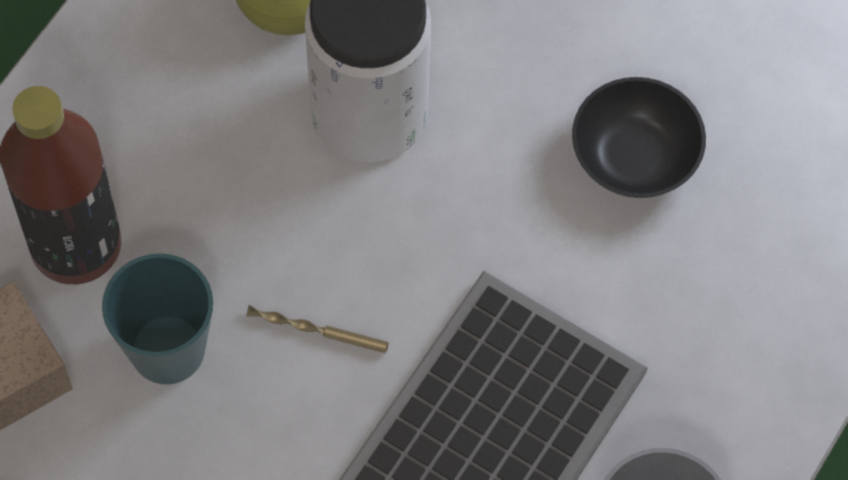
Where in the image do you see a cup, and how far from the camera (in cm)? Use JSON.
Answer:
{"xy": [160, 315], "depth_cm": 165.6}

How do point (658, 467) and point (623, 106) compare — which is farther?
point (623, 106)

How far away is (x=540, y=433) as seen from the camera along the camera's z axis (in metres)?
1.615

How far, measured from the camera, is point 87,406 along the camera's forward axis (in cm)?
163.6

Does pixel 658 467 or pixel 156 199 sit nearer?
pixel 658 467

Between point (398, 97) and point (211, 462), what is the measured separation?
0.892ft

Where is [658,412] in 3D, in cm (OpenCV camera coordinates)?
(15.7, 11.5, 164.0)

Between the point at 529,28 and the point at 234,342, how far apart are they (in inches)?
12.49

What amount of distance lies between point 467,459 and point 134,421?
0.224 m

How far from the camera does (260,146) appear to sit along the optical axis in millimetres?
1716

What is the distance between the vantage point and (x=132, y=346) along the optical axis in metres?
1.644

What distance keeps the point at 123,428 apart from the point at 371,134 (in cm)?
25.9

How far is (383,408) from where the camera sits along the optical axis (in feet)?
5.375

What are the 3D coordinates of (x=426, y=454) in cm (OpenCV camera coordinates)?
(0.2, 14.1, 160.7)

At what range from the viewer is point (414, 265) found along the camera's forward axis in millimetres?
1681

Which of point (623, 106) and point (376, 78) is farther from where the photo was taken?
point (623, 106)

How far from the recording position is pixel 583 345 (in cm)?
164.0

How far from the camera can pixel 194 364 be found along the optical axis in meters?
1.625
